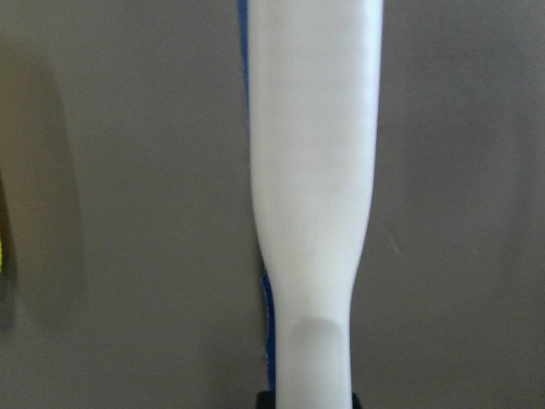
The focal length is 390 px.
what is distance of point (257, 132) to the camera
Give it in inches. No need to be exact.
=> 6 in
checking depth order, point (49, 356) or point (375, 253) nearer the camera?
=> Point (375, 253)
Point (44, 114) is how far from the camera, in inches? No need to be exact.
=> 9 in
